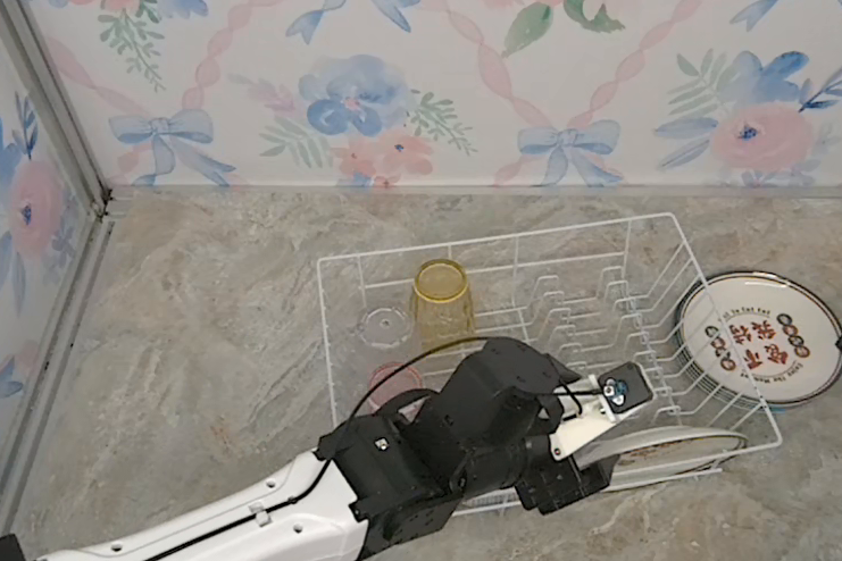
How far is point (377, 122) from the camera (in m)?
1.175
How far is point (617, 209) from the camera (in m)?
1.216
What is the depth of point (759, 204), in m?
1.225
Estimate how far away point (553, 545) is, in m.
0.905
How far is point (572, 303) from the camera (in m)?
1.101
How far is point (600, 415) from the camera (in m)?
0.625
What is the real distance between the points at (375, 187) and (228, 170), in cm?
21.5
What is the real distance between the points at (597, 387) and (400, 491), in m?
0.174
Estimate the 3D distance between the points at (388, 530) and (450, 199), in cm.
73.1
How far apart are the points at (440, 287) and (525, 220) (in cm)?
25.4
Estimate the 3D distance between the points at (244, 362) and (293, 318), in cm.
8.4
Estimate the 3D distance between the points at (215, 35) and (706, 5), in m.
0.611
